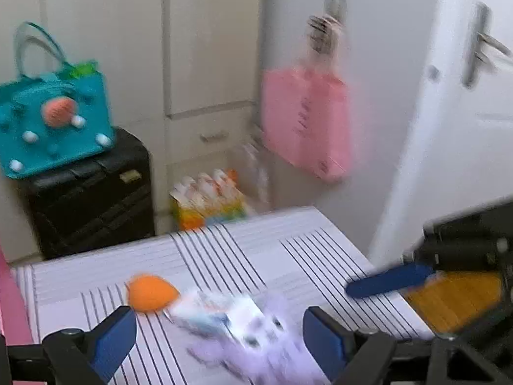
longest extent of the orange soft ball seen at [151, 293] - 5.2 cm
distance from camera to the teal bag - 71.8 cm
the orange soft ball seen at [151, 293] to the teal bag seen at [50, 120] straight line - 56.3 cm
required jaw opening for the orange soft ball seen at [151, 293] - 3.6 cm
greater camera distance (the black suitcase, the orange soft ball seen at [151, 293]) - the black suitcase
